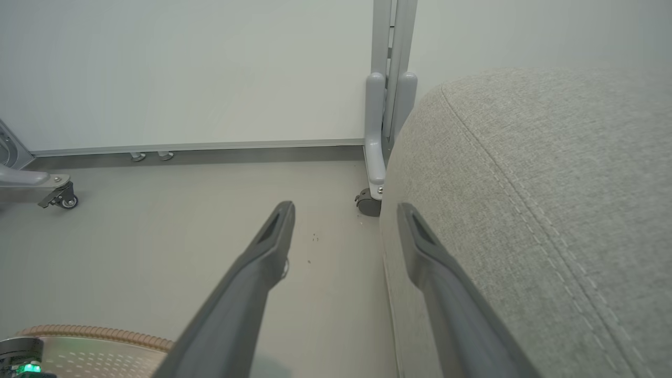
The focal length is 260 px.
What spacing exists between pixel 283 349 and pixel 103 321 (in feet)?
1.03

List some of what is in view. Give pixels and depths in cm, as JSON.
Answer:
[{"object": "grey panel post", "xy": [375, 105], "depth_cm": 56.8}, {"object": "white wall", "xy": [184, 67], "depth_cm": 53.0}]

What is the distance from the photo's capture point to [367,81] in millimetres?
539

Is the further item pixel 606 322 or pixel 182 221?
pixel 182 221

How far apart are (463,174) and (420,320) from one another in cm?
11.2

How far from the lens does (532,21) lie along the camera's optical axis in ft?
1.51

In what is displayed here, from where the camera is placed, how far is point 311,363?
1.178 ft

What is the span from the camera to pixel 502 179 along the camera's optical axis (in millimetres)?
149

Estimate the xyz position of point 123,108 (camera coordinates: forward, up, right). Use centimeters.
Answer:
(59.0, 18.8, -49.5)

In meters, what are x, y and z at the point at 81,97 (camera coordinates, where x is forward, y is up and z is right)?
(0.570, 0.211, -0.585)

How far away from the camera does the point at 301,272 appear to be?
46.2 centimetres

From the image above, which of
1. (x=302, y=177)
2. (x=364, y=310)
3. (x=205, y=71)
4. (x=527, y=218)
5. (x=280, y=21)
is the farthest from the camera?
(x=302, y=177)

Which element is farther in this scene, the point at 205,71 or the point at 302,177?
the point at 302,177

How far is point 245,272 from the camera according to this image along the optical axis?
0.07m

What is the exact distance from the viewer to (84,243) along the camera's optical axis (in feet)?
1.75

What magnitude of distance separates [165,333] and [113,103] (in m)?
0.53

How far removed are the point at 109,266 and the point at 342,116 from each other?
1.873 ft

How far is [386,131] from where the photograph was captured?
0.61 meters
